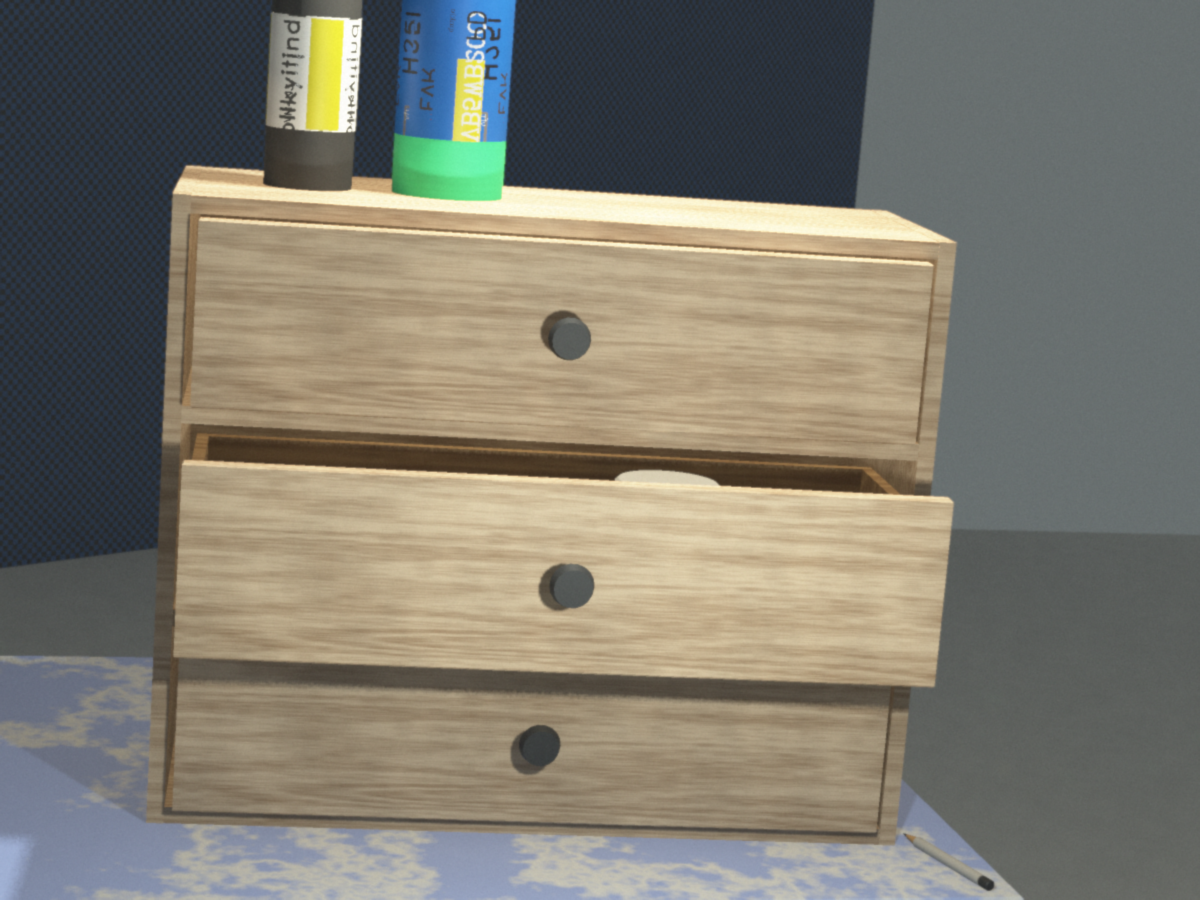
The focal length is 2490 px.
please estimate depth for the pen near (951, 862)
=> 1.7 m
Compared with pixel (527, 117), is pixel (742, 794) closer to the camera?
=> Yes
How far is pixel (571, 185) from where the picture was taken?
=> 6.5 m
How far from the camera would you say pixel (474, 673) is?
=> 1.7 m
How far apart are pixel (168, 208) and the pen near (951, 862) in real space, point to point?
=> 4.2 m
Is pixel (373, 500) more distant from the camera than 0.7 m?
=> Yes
